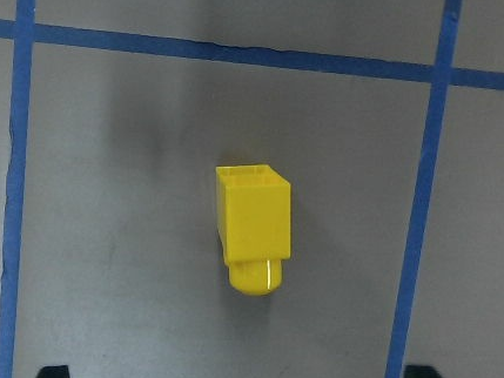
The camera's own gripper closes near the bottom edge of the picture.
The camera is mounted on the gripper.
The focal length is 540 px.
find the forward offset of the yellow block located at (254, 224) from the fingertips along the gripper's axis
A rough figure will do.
The yellow block located at (254, 224) is 10cm ahead.
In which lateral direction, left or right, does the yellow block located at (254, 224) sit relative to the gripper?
Pretty sure it's right.
